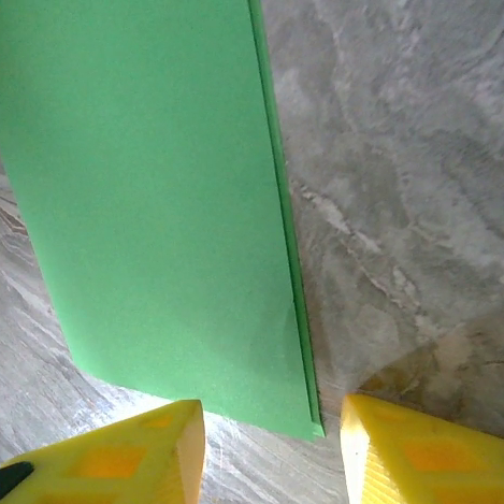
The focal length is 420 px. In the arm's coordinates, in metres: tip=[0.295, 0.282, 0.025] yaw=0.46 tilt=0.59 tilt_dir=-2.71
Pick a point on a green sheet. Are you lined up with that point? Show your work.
Green sheet: pixel (130, 108)
Spot straight below the gripper: (295, 392)
Error right in the image ≈ -0.040 m
Error up in the image ≈ 0.063 m
Image right, in the arm's axes = (cos(yaw), sin(yaw)) = (cos(0.46), sin(0.46)) = (0.896, 0.444)
Image up, in the arm's axes = (-sin(yaw), cos(yaw)) = (-0.444, 0.896)
Move = error right * image right + error up * image up = -0.040 * (0.896, 0.444) + 0.063 * (-0.444, 0.896) = (-0.064, 0.039) m
Target = tip + move = (0.295, 0.282) + (-0.064, 0.039) = (0.231, 0.321) m
Length of the move = sqrt((-0.064)^2 + 0.039^2) = 0.075 m
Lined up (within 0.02 m)? 0.075 >= 0.02, so no
